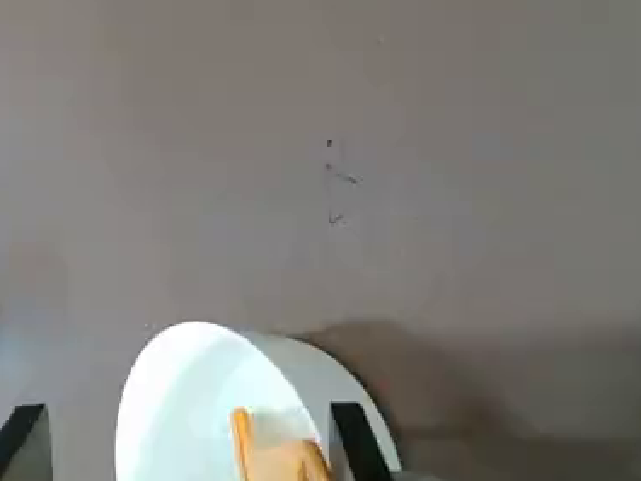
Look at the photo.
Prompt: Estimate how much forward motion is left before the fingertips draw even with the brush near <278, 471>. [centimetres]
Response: 6.7 centimetres

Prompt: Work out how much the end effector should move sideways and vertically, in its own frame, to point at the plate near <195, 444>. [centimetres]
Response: 0.6 centimetres to the left, then 6.2 centimetres down

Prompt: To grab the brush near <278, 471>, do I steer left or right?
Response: Right

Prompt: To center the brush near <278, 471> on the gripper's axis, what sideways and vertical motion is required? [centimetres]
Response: 2.5 centimetres to the right, then 5.1 centimetres down

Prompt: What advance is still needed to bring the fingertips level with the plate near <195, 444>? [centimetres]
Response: 10.7 centimetres

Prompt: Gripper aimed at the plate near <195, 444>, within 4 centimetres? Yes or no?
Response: No

